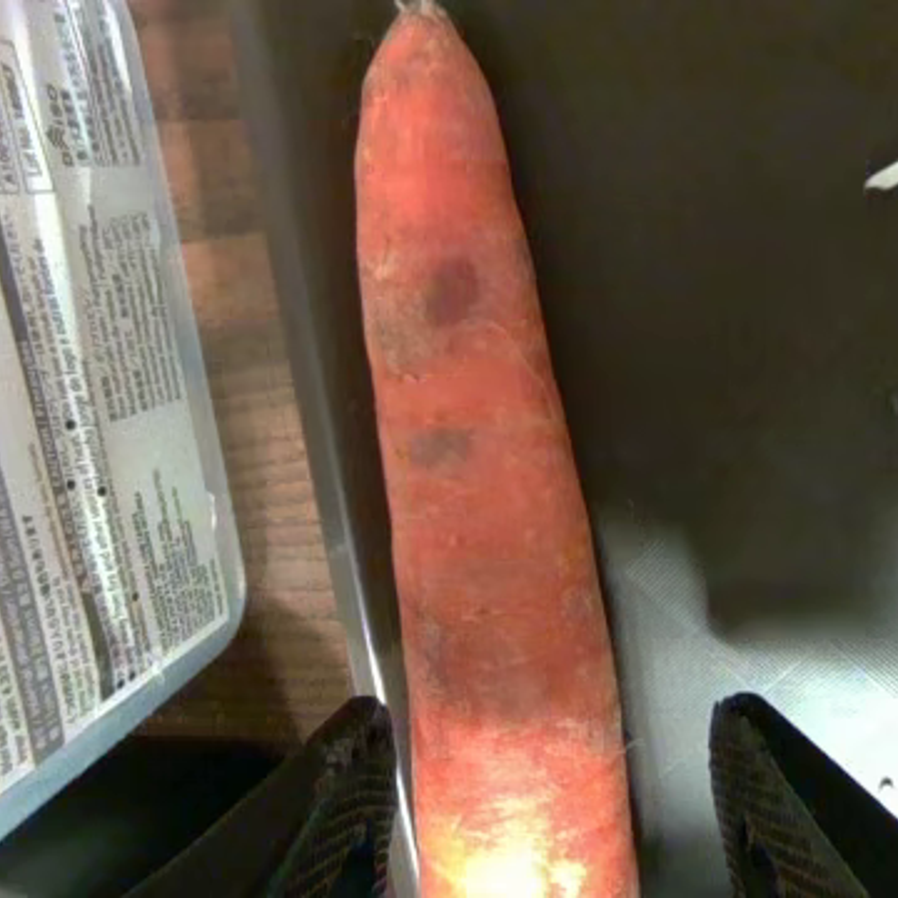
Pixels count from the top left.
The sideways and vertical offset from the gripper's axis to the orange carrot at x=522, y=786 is 0.3 cm to the left and 0.5 cm down.
